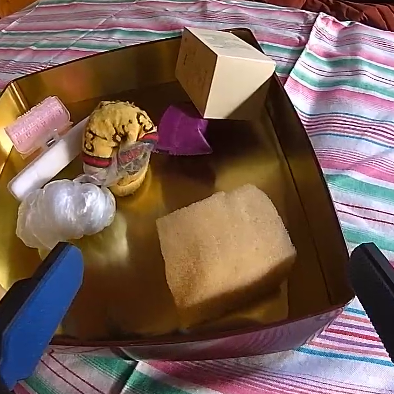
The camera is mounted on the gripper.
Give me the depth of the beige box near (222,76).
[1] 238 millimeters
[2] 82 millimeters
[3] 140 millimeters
1
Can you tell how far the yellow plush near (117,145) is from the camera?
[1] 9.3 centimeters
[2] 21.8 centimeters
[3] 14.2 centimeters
2
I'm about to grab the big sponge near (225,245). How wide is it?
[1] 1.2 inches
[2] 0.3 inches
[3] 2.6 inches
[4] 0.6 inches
3
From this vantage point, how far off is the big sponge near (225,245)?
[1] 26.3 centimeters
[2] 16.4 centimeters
2
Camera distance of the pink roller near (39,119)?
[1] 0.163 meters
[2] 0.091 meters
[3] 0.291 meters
3
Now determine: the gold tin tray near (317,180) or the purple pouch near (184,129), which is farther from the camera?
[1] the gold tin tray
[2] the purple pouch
2
